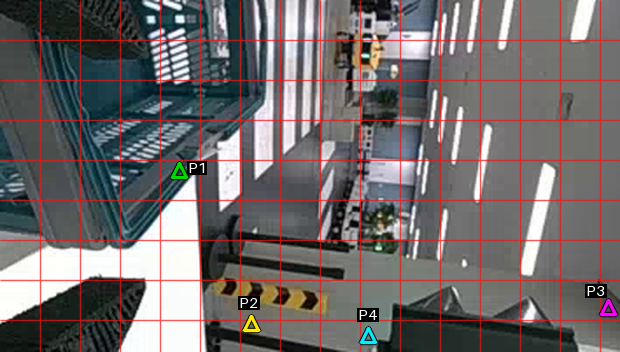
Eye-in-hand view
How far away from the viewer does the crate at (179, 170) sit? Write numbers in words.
One foot

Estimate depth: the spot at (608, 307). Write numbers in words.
Nine feet

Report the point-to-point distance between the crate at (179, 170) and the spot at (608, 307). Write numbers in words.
Ten feet

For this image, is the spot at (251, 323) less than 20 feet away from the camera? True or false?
True

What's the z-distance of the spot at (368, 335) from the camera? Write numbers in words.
Eight feet

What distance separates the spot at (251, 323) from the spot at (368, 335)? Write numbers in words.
Three feet

